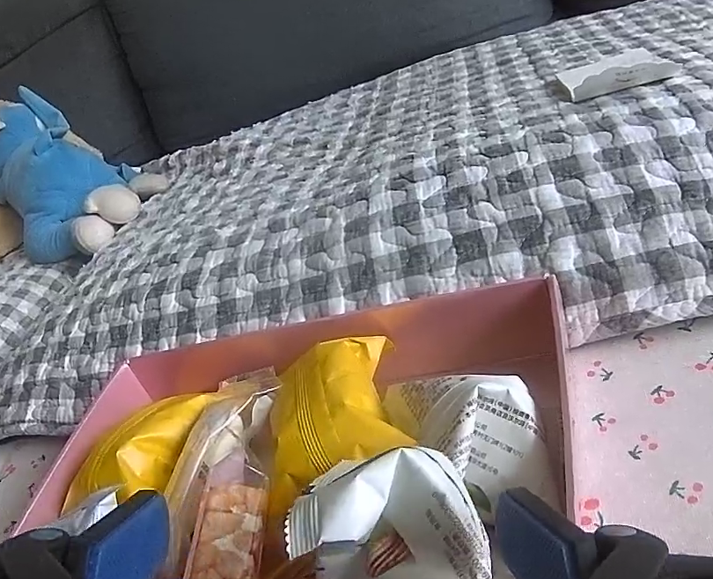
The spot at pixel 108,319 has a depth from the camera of 44.9 cm.
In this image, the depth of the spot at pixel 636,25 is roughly 58.5 cm.
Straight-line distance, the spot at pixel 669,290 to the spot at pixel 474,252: 10.3 cm.
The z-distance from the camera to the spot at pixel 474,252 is 33.9 cm.
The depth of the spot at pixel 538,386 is 28.2 cm.
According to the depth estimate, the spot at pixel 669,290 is 29.2 cm from the camera.
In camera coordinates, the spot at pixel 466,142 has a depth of 41.1 cm.
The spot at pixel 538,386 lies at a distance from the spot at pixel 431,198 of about 13.8 cm.
